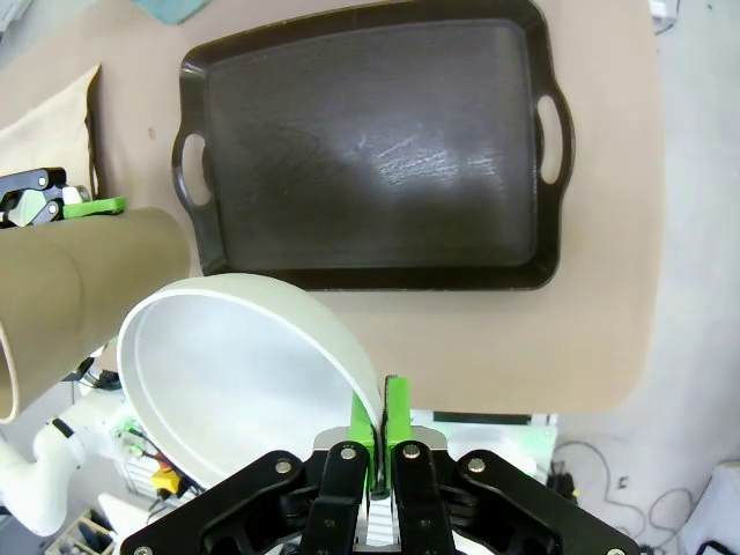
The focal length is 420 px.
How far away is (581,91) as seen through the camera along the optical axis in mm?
343

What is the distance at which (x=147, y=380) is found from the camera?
164 millimetres

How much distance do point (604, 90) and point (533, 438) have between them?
1.707 feet

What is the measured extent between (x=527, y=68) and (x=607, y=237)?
186mm

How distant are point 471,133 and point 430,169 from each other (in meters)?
0.054

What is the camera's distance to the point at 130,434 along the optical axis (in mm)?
795

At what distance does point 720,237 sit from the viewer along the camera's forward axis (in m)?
1.065

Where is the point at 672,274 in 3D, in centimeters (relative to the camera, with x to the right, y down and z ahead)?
(100.9, -4.0, 115.1)

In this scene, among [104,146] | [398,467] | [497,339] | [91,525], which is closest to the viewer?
[398,467]

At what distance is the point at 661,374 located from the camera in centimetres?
125.6

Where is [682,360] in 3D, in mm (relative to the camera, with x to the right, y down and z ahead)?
(1141, 269, 1220)

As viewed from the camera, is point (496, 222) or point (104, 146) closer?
point (496, 222)

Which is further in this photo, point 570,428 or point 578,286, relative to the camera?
point 570,428

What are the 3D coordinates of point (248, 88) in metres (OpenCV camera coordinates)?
(-0.135, -0.218, 0.414)

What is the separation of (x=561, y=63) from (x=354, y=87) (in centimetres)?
20.8

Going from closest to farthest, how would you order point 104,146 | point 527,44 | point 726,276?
point 527,44 → point 104,146 → point 726,276

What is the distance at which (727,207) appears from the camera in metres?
1.029

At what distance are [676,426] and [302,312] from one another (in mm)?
1796

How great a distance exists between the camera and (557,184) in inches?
13.96

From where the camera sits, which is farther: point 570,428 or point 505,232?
point 570,428

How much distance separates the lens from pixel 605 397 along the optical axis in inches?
16.94

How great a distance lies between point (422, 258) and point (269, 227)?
0.566 feet

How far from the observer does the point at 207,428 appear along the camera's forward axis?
0.179m
